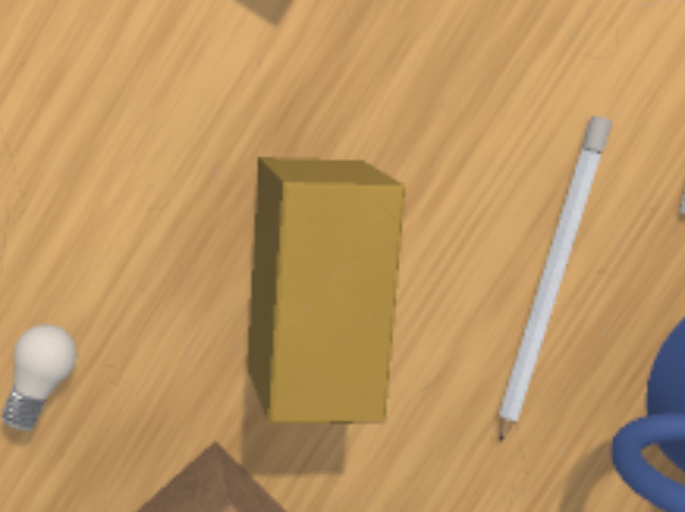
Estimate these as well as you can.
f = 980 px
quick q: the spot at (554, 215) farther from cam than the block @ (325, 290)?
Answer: Yep
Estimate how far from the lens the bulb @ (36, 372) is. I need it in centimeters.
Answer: 30.9
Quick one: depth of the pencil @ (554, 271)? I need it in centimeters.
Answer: 35.5
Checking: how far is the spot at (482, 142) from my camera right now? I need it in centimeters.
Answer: 34.5
